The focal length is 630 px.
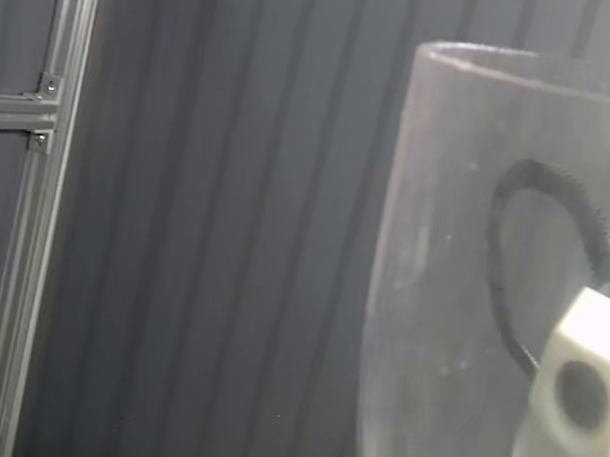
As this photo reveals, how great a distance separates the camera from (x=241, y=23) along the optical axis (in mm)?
713

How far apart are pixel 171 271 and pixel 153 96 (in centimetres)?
20.0

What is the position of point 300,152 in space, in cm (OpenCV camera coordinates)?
(-0.3, -8.2, 71.5)

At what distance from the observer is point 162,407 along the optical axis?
0.818 m

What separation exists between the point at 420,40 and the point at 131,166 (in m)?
0.376

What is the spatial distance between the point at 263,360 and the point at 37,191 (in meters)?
0.346

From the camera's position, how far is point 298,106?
70.8cm

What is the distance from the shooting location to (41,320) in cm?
85.7

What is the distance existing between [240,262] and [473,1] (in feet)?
1.237

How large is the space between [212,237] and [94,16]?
291 mm

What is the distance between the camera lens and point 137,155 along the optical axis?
2.554 feet

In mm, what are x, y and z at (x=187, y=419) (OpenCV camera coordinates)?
(-144, 221, 809)

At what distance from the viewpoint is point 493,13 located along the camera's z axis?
63.0cm

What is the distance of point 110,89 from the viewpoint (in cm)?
77.7

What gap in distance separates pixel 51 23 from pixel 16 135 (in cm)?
13.3

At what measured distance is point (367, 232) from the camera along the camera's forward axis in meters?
0.706

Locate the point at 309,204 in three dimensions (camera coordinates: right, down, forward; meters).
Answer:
(0.007, -0.027, 0.721)

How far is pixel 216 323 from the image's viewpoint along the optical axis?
778 millimetres
